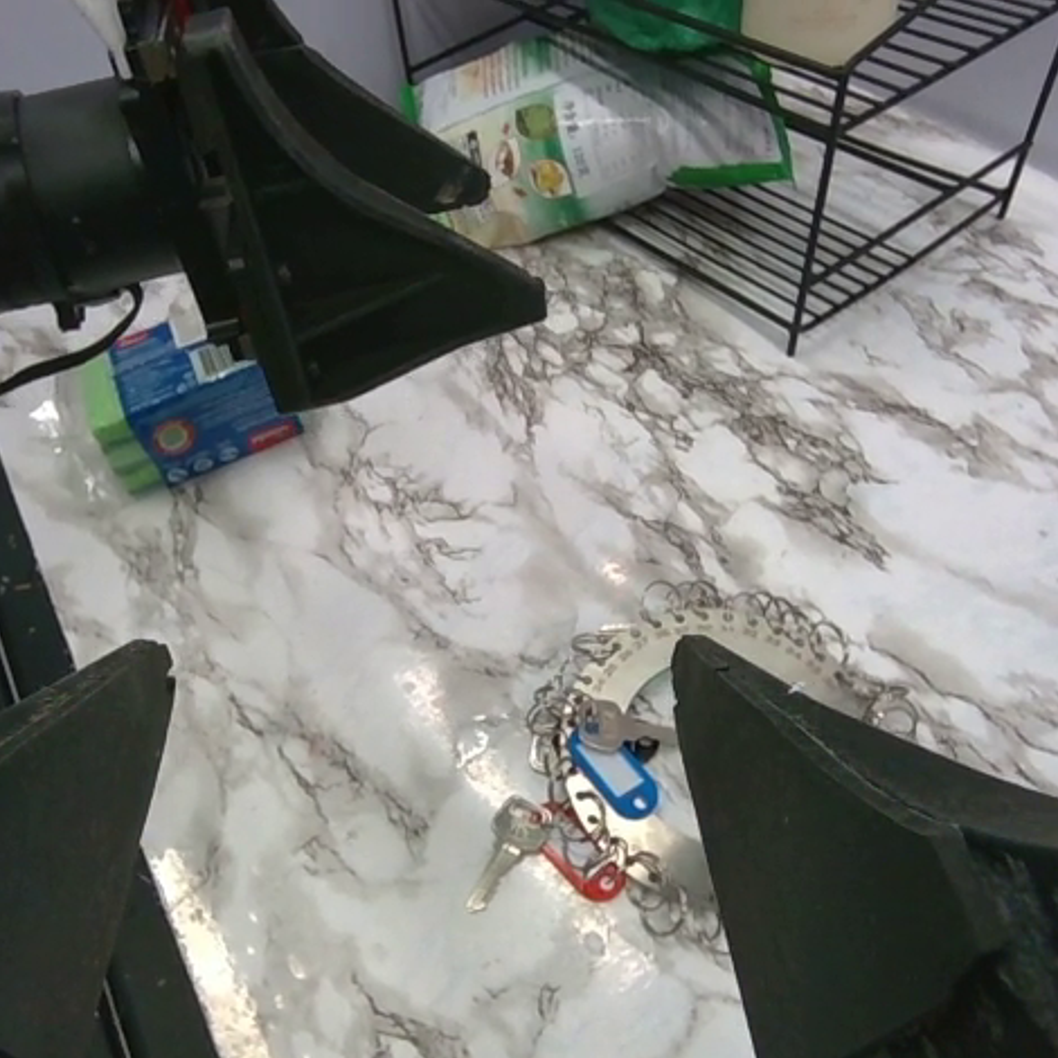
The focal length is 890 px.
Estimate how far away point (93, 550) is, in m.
0.521
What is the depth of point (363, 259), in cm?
23.9
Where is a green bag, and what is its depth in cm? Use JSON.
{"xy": [642, 32], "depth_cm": 50.1}
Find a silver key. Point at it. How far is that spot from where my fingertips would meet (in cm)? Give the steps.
Where the fingertips would meet: pixel (415, 660), depth ~ 14.9 cm
Silver key: pixel (523, 825), depth ~ 38.8 cm
Ahead = object depth - fingertip depth = 38.8 - 14.9 = 23.9 cm
Right of the fingertips ~ 3.8 cm
Down from the fingertips ~ 10.4 cm
Straight-line distance = sqrt(ahead**2 + right**2 + down**2) = sqrt(23.9**2 + 3.8**2 + 10.4**2) = 26.3 cm
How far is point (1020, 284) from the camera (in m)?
0.544
